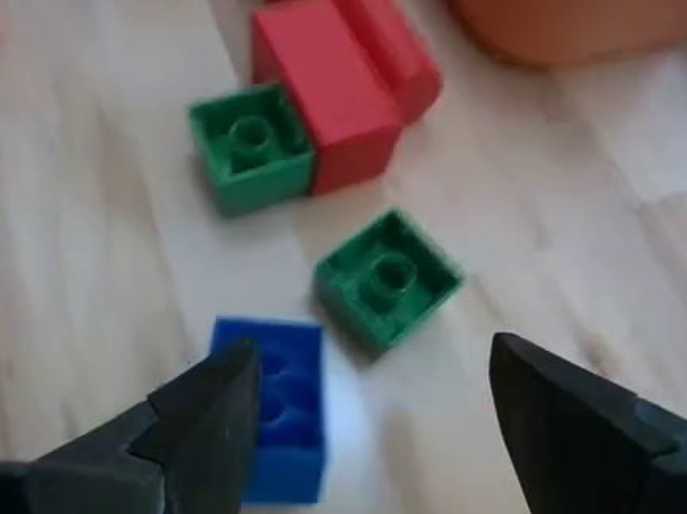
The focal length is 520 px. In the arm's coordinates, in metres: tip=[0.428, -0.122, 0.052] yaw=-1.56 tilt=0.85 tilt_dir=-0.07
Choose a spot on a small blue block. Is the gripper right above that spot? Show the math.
Small blue block: pixel (278, 410)
Going straight down, the gripper lands at: (345, 411)
Gap right in the image ≈ -0.020 m
Gap up in the image ≈ -0.006 m
Image right, in the arm's axes = (cos(yaw), sin(yaw)) = (cos(-1.56), sin(-1.56)) = (0.011, -1.000)
Image up, in the arm's axes = (-sin(yaw), cos(yaw)) = (1.000, 0.011)
Move = gap right × image right + gap up × image up = -0.020 × (0.011, -1.000) + (-0.006) × (1.000, 0.011) = (-0.006, 0.020) m
Target = tip + move = (0.428, -0.122) + (-0.006, 0.020) = (0.422, -0.102) m
Length of the move = √((-0.006)² + 0.020²) = 0.021 m
Lined up (within 0.02 m)? 0.021 ≥ 0.02, so no
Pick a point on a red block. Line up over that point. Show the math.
Red block: pixel (321, 88)
Going straight down, the gripper lands at: (345, 411)
Gap right in the image ≈ -0.011 m
Gap up in the image ≈ 0.095 m
Image right, in the arm's axes = (cos(yaw), sin(yaw)) = (cos(-1.56), sin(-1.56)) = (0.011, -1.000)
Image up, in the arm's axes = (-sin(yaw), cos(yaw)) = (1.000, 0.011)
Move = gap right × image right + gap up × image up = -0.011 × (0.011, -1.000) + 0.095 × (1.000, 0.011) = (0.095, 0.012) m
Target = tip + move = (0.428, -0.122) + (0.095, 0.012) = (0.523, -0.110) m
Length of the move = √(0.095² + 0.012²) = 0.096 m
Lined up before the move (within 0.02 m)? 0.096 ≥ 0.02, so no
